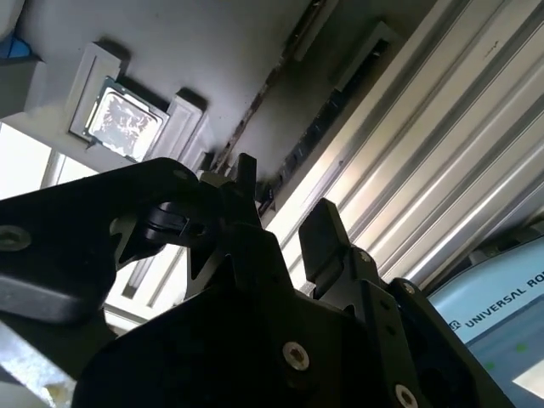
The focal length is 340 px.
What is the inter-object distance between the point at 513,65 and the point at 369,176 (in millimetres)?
100

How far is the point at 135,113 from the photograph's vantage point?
182 mm

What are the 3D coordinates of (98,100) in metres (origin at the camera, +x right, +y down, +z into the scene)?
(-0.094, -0.055, 0.180)

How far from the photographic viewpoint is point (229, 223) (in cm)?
9.9

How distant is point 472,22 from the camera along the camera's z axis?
178mm

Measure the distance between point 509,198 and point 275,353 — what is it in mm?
234

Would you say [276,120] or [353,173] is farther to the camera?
[353,173]

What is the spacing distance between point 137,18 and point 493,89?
0.202 metres

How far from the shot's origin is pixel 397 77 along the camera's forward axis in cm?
19.1

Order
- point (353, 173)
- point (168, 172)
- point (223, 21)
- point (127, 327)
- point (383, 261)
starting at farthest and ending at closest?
point (127, 327)
point (383, 261)
point (353, 173)
point (223, 21)
point (168, 172)

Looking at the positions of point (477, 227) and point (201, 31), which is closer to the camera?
point (201, 31)

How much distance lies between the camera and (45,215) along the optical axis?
0.239 ft

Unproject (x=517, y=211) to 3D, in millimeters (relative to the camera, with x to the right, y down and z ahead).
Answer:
(171, 5, 232)

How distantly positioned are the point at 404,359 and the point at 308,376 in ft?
0.087

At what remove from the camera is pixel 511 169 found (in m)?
0.217

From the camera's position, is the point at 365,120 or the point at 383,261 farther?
the point at 383,261

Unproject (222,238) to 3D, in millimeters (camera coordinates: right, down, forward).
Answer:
(-14, 10, 94)

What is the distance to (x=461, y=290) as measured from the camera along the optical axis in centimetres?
22.6

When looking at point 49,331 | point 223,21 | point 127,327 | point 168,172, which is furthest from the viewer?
point 127,327

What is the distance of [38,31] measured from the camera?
172mm

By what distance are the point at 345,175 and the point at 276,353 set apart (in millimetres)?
172

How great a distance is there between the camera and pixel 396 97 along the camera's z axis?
0.196m

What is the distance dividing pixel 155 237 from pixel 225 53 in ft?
0.398
